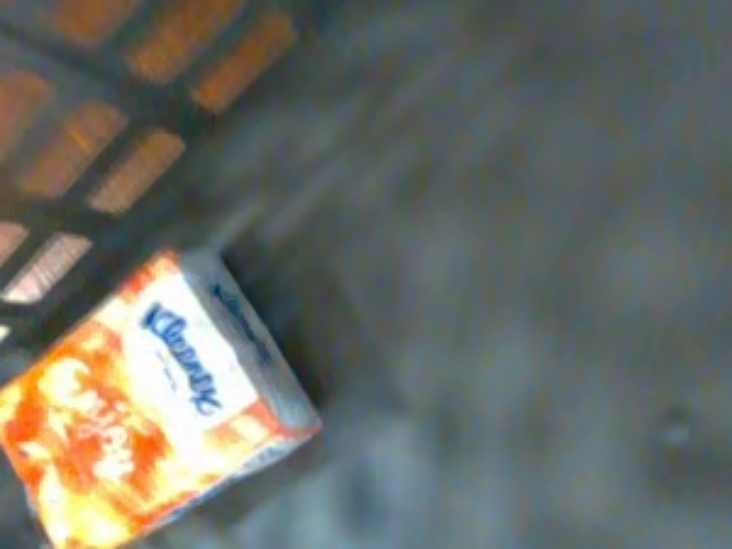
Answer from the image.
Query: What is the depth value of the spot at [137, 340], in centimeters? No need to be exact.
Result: About 18 centimeters from the camera.
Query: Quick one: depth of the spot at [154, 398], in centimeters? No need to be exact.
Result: Roughly 18 centimeters.
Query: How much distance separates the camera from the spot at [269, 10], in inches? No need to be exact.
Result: About 7 inches.
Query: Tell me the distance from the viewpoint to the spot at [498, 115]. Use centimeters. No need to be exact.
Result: About 19 centimeters.
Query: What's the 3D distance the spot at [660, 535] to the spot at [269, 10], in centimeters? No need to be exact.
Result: The distance is about 14 centimeters.
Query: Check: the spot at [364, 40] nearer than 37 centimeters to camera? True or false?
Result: true
